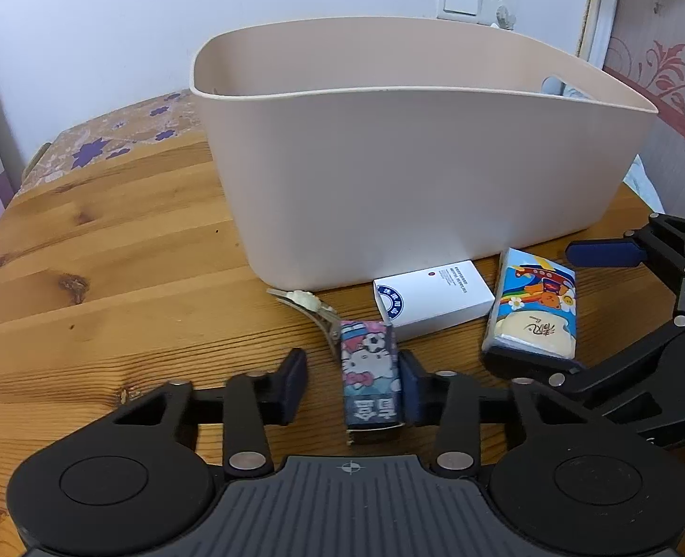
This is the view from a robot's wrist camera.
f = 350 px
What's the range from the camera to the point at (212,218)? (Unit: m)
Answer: That's 0.246m.
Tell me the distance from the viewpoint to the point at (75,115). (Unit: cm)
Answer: 42.0cm from the camera.
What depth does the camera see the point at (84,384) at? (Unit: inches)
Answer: Somewhere near 6.2in.
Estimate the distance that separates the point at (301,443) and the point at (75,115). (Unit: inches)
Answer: Roughly 24.5in in a straight line.
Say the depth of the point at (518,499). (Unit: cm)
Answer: Somewhere near 4.6cm.
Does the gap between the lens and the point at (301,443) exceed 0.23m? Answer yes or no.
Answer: No
